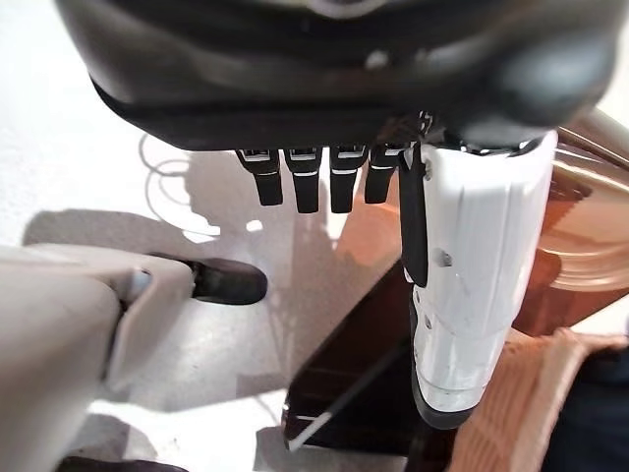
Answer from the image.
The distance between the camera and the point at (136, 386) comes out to 402 mm.
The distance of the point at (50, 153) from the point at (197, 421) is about 393 mm.
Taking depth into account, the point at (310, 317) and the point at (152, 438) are 256 mm apart.
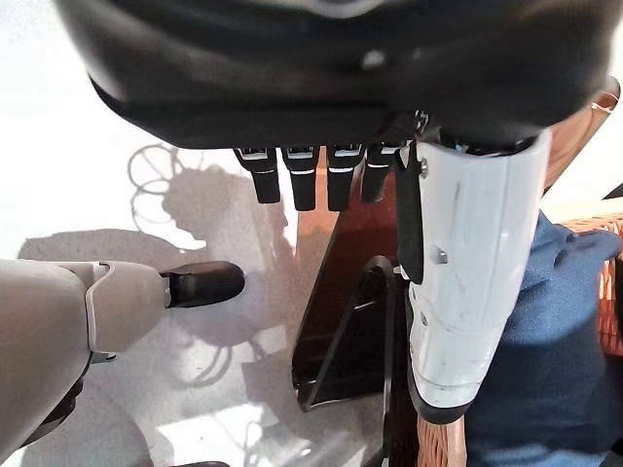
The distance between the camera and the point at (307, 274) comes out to 522 mm.
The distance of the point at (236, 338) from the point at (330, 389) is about 161 mm.
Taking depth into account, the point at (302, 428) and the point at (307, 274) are 241 mm apart.
